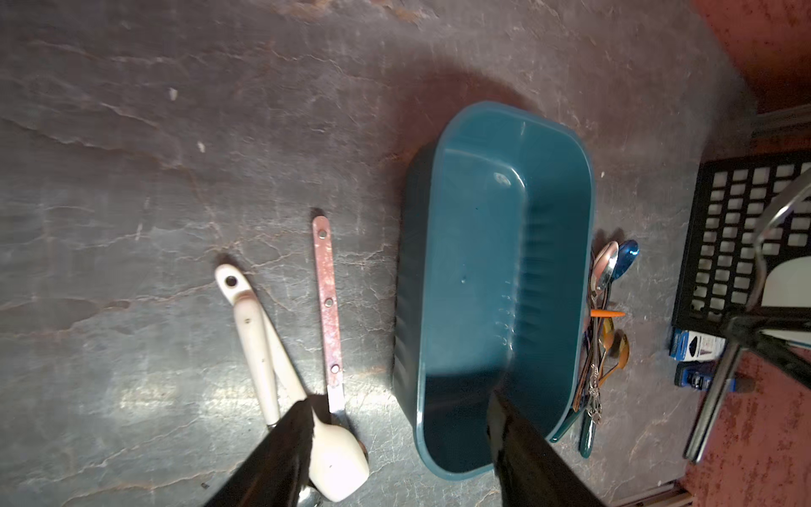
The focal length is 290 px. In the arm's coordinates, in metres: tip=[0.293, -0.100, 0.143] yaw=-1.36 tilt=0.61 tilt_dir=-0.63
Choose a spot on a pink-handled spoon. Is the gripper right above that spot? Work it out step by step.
Pink-handled spoon: pixel (326, 307)
Where the gripper would land: (324, 315)
Offset right in the image ≈ 0.002 m
Offset up in the image ≈ 0.006 m
Image right, in the arm's axes = (cos(yaw), sin(yaw)) = (cos(-1.36), sin(-1.36)) = (0.209, -0.978)
Image up, in the arm's axes = (-sin(yaw), cos(yaw)) = (0.978, 0.209)
Move = offset right × image right + offset up × image up = 0.002 × (0.209, -0.978) + 0.006 × (0.978, 0.209) = (0.006, -0.001) m
New position = tip + move = (0.293, -0.100) + (0.006, -0.001) = (0.299, -0.101) m
Length of the move = √(0.006² + (-0.001)²) = 0.006 m
Lined up (within 0.02 m)? 0.006 < 0.02, so yes
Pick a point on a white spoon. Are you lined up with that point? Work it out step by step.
White spoon: pixel (338, 457)
Where the gripper would land: (324, 315)
Offset right in the image ≈ 0.005 m
Offset up in the image ≈ -0.091 m
Image right, in the arm's axes = (cos(yaw), sin(yaw)) = (cos(-1.36), sin(-1.36)) = (0.209, -0.978)
Image up, in the arm's axes = (-sin(yaw), cos(yaw)) = (0.978, 0.209)
Move = offset right × image right + offset up × image up = 0.005 × (0.209, -0.978) + (-0.091) × (0.978, 0.209) = (-0.088, -0.024) m
New position = tip + move = (0.293, -0.100) + (-0.088, -0.024) = (0.205, -0.124) m
Length of the move = √((-0.088)² + (-0.024)²) = 0.091 m
Lined up (within 0.02 m)? 0.091 ≥ 0.02, so no
